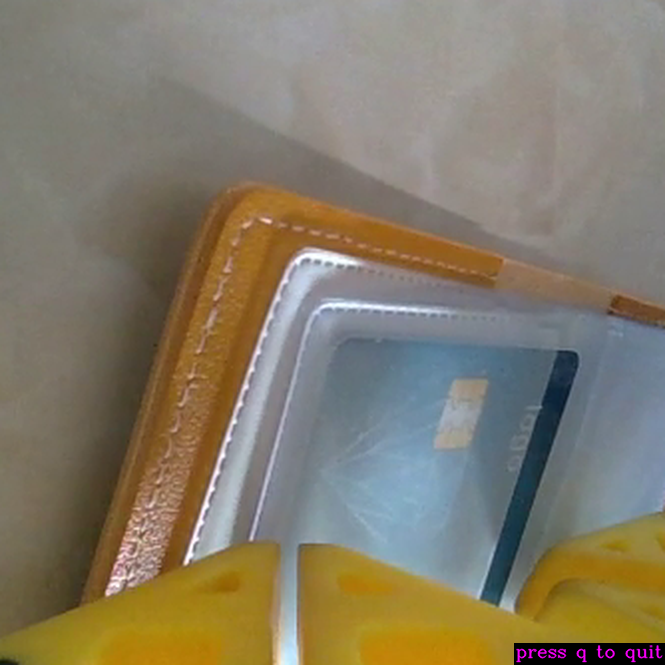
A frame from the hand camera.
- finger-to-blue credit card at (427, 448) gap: 31 millimeters
